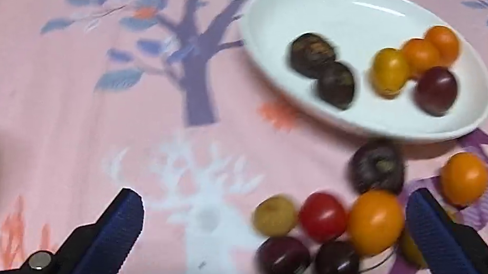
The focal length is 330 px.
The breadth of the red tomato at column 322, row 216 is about 29 millimeters.
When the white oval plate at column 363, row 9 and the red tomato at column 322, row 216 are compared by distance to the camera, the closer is the red tomato.
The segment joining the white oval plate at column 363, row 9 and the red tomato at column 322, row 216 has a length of 288 millimeters.
